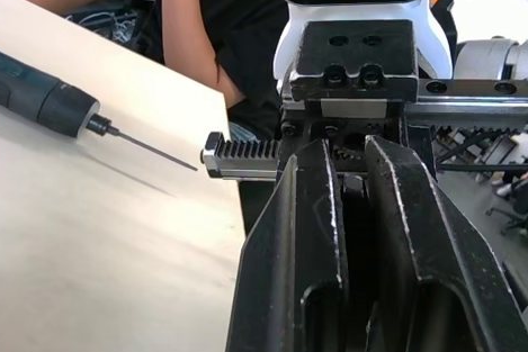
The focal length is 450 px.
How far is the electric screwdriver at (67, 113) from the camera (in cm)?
34.7
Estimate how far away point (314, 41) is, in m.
0.132
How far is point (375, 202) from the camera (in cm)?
7.4
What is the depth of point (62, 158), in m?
0.331
